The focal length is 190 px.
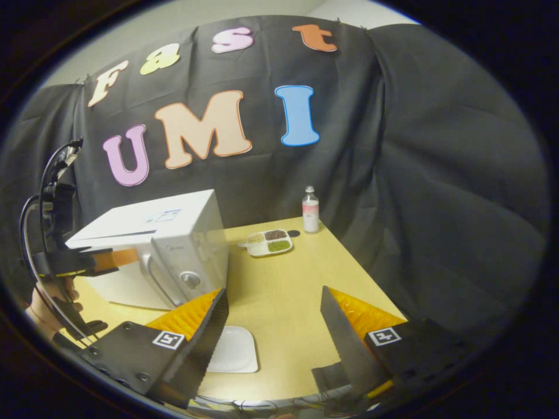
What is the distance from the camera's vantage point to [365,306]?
100mm

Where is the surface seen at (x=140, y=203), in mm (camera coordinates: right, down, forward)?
(-458, -24, 494)

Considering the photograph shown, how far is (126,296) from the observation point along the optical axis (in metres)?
0.317

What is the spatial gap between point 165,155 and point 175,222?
1.660ft

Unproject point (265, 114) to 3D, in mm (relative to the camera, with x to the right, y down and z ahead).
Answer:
(-52, -423, 648)

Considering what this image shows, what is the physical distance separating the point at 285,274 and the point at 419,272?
1.984 ft

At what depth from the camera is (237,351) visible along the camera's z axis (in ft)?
0.841

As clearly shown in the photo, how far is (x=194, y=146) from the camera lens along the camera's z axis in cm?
65.5

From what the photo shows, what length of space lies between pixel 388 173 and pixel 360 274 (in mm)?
534

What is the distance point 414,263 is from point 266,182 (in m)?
0.770

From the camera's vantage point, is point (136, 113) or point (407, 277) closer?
point (136, 113)

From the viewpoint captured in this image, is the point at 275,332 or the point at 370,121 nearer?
the point at 275,332

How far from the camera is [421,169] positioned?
1.761ft

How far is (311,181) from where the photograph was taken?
0.778m

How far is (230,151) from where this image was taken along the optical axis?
0.690m

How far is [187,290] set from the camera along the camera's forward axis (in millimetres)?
331

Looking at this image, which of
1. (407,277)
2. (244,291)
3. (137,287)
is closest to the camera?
(137,287)

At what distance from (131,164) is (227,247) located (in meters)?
0.621

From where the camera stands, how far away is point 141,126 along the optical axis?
1.854 feet

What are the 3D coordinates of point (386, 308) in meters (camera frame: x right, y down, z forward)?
(0.244, 0.249, 0.314)

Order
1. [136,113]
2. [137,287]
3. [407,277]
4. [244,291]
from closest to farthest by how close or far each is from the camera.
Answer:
[137,287], [244,291], [136,113], [407,277]

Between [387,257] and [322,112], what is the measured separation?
843mm
